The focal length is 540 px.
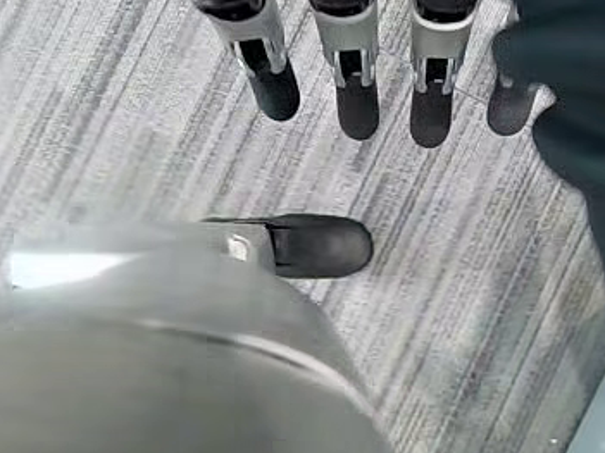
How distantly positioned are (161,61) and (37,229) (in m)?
0.22

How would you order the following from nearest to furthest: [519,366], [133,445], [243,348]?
[133,445]
[243,348]
[519,366]

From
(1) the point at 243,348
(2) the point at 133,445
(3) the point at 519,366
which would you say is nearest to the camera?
(2) the point at 133,445

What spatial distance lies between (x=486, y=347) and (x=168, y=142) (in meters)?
0.40

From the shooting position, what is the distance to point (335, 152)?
1.896ft

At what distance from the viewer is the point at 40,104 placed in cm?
62.7

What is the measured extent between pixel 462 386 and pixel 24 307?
1.532 feet

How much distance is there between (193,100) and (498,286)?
37.9cm

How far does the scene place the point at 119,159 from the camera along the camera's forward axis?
61.3 centimetres

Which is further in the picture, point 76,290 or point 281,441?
point 76,290

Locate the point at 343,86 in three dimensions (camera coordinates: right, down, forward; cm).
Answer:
(1.4, -4.8, 18.6)

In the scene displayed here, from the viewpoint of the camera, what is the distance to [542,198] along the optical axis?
21.42 inches

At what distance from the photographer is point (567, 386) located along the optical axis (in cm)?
54.2

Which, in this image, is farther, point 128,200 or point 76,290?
point 128,200

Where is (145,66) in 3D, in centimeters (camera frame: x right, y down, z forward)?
(-15.8, -16.8, 61.0)

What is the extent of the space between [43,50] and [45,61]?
1.1cm

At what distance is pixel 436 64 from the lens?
165 millimetres

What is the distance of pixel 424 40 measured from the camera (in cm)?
15.4

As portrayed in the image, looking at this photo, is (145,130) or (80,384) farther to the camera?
(145,130)

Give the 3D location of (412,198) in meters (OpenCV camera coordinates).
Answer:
(0.117, -0.029, 0.563)

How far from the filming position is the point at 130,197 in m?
0.61

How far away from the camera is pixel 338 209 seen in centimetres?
57.9

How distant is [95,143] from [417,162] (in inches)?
13.23
